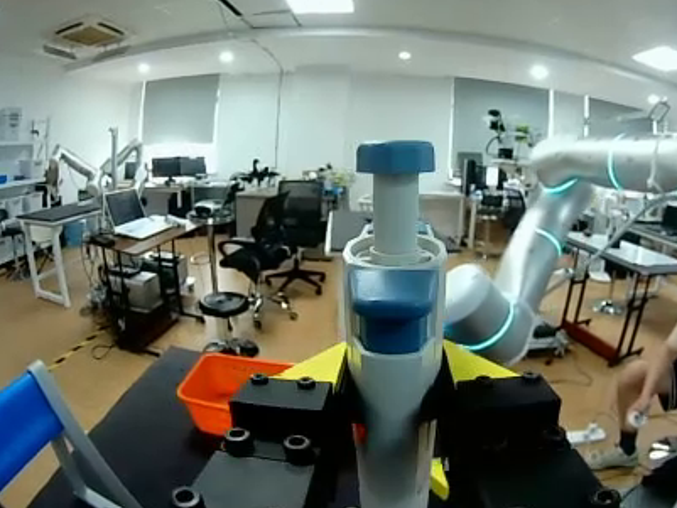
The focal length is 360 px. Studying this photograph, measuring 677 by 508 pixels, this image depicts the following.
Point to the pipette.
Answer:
(392,346)

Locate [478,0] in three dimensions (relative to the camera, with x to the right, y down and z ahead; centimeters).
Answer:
(111.3, -211.5, 227.9)

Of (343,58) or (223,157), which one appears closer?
(343,58)

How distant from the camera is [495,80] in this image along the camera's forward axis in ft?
14.873

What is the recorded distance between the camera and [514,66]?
370.2 centimetres

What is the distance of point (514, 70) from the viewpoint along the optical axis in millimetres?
3862

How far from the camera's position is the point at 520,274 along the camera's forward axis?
51.6 centimetres

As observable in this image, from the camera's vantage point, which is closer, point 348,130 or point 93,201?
point 93,201

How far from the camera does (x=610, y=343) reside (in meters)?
2.051

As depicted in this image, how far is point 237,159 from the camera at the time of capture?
529.7 centimetres

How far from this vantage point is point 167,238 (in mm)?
2033

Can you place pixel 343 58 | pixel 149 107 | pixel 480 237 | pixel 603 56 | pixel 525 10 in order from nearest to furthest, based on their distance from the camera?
pixel 525 10 → pixel 603 56 → pixel 343 58 → pixel 480 237 → pixel 149 107

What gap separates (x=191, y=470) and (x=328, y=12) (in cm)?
360.8

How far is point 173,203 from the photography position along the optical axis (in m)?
5.010

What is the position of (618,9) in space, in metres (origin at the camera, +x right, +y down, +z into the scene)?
(2.178, -1.922, 1.678)

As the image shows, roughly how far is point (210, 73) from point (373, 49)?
2.850 metres

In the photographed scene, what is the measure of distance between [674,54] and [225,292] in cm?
447.0

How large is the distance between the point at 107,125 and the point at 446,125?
17.875ft
